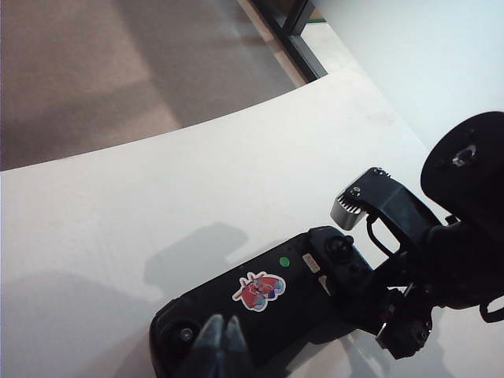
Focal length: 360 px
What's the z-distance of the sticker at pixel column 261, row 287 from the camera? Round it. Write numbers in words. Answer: thirty-two centimetres
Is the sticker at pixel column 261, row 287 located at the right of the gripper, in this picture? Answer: yep
